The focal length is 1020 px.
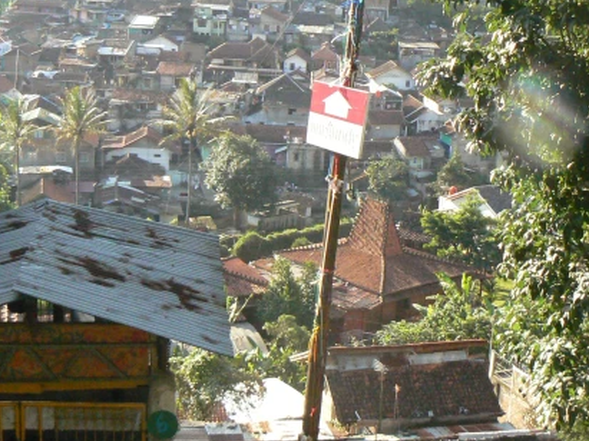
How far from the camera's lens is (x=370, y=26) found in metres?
61.0

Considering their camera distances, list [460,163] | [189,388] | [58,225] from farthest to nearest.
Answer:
[460,163], [189,388], [58,225]

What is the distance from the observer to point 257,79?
49.3 meters

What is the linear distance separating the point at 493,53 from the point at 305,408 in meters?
3.12

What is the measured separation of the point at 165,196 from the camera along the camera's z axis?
3795 cm

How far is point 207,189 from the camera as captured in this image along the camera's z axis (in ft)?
129

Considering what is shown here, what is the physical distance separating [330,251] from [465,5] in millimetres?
3165

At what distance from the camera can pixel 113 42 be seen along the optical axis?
53196 millimetres

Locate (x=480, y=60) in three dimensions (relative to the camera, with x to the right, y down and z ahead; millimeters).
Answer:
(1441, -1236, 7827)

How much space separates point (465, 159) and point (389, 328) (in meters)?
20.4

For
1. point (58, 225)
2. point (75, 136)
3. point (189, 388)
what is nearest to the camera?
point (58, 225)

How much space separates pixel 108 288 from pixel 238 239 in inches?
1094

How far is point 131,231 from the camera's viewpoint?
7929 millimetres

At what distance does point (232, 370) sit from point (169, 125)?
21.3 m

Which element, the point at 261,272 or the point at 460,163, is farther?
the point at 460,163

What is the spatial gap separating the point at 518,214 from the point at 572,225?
1.03 meters

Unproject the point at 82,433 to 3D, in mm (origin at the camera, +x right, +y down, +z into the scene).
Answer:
(-1349, 1354, 6606)

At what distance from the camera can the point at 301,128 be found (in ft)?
145

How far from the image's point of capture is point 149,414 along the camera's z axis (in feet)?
21.7

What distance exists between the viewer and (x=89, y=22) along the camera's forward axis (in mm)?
60398

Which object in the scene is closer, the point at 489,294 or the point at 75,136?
the point at 489,294

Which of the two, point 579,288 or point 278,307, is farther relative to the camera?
point 278,307

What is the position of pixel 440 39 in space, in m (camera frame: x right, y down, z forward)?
(8.67, -10.75, 60.07)
